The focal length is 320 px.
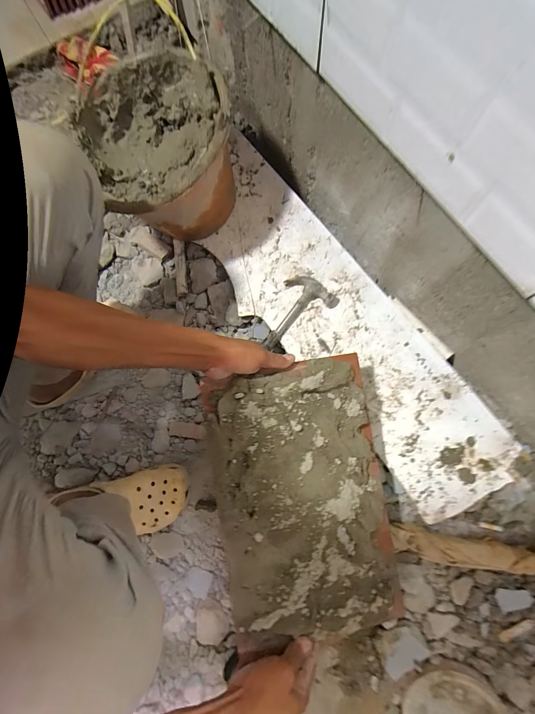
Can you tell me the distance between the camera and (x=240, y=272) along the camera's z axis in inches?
25.93

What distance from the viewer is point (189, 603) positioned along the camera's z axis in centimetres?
58.0

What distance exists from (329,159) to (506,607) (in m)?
0.809

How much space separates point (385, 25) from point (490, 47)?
0.120 metres

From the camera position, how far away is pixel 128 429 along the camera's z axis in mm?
663

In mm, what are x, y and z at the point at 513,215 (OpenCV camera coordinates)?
(248, -143, 324)

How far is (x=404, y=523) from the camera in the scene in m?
0.542

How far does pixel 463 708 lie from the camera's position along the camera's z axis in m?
0.494

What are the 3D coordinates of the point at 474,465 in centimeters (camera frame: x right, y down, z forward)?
(33.9, 17.8, 52.3)

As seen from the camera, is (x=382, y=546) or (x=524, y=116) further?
(x=382, y=546)

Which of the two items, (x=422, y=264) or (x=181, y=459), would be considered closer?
(x=422, y=264)

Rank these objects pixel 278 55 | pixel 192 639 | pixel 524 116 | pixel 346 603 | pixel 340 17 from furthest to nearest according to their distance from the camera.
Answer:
1. pixel 192 639
2. pixel 278 55
3. pixel 346 603
4. pixel 340 17
5. pixel 524 116

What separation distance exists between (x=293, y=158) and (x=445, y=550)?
776mm

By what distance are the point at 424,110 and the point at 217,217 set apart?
15.78 inches

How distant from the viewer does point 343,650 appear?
1.784ft

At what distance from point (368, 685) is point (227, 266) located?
78.6cm

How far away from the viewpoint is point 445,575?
0.541 m

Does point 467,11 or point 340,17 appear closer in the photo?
point 467,11

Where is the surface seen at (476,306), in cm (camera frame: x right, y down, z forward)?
(29.6, -7.2, 45.4)

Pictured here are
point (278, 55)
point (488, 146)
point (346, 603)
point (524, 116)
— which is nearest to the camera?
point (524, 116)

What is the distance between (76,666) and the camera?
0.657 feet

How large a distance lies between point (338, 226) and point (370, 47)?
1.070 ft

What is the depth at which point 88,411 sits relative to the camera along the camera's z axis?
26.45 inches
